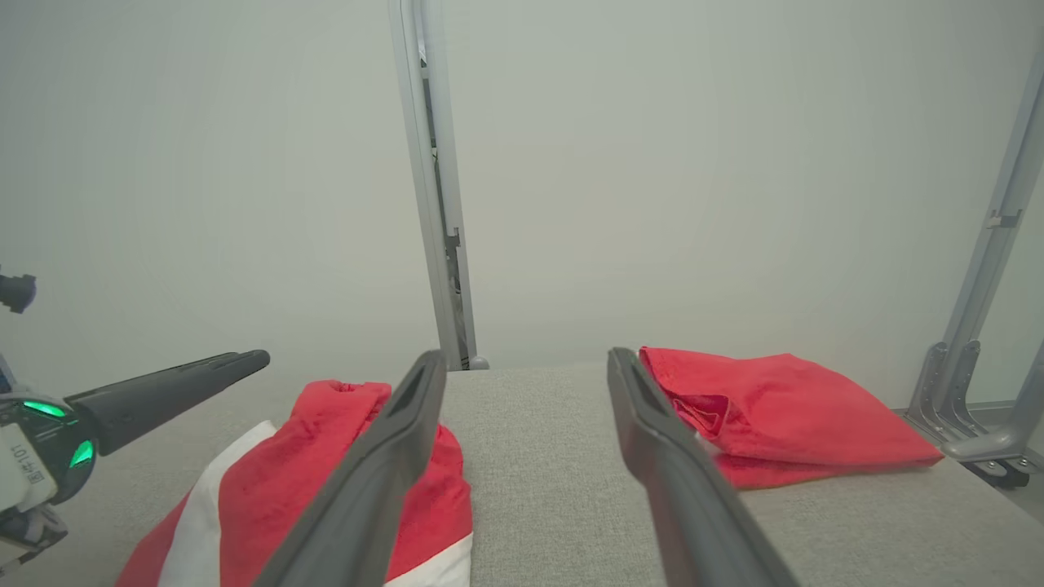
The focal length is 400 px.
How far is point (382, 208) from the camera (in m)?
0.700
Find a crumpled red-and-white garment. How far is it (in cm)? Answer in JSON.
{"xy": [270, 482], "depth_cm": 21.3}
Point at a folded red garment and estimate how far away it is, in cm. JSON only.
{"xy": [799, 425], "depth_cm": 29.6}
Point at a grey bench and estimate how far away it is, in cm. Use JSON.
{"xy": [539, 457], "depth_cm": 32.5}
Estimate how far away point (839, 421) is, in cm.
30.4
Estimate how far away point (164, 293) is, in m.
0.751
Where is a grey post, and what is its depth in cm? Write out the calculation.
Location: (433, 204)
Edge pixels: (415, 187), (457, 181)
Size in the image = √((457 − 415)² + (187 − 181)²) = 42 px
Actual size ≈ 7.3 cm
Distance from the camera = focal length × actual size ÷ size in the image = 400 × 7.3 ÷ 42 = 69.5 cm
